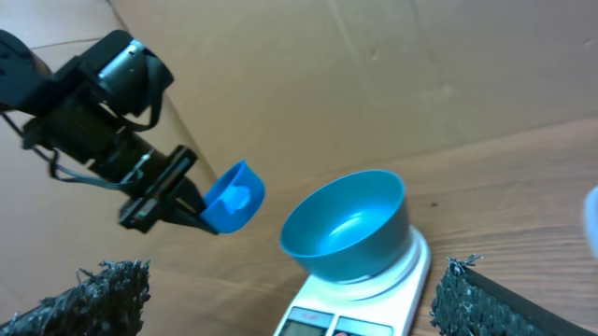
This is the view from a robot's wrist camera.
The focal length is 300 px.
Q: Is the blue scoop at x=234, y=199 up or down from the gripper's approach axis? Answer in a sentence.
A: For pointing at the blue scoop at x=234, y=199, the required vertical shift in the end effector's frame is down.
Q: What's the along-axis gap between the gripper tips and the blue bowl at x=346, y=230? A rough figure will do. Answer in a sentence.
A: I'd say 0.29 meters.
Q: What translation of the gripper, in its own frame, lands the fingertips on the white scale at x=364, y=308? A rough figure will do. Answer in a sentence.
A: It's 0.07 meters to the right, 0.20 meters down and 0.16 meters forward.
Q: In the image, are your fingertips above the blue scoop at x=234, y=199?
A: No.
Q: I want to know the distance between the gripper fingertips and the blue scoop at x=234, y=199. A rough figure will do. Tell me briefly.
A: Looks like 0.24 meters.
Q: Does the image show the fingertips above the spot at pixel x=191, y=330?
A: Yes.
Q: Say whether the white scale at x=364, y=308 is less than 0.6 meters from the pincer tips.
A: yes
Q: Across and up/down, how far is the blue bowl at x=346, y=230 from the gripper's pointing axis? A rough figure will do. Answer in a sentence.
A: To center the blue bowl at x=346, y=230 on the tool axis, the gripper moves 0.07 meters to the right and 0.19 meters down.
